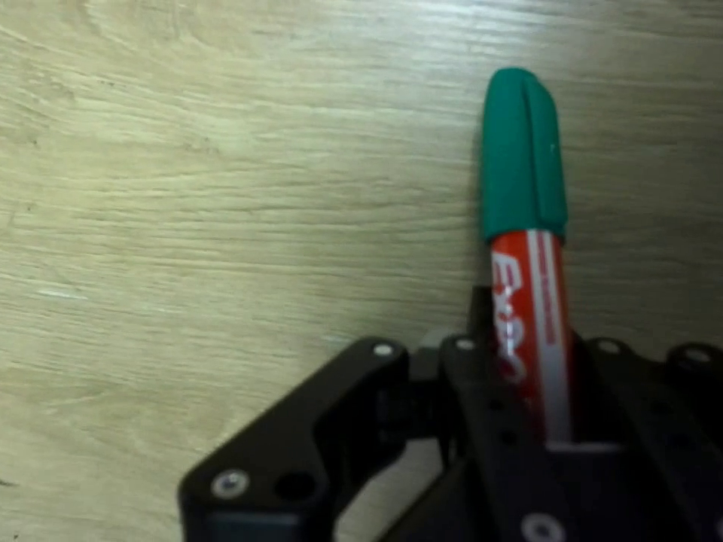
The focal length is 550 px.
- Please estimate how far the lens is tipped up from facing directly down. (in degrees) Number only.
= 21
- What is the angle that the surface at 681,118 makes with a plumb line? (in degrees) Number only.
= 90
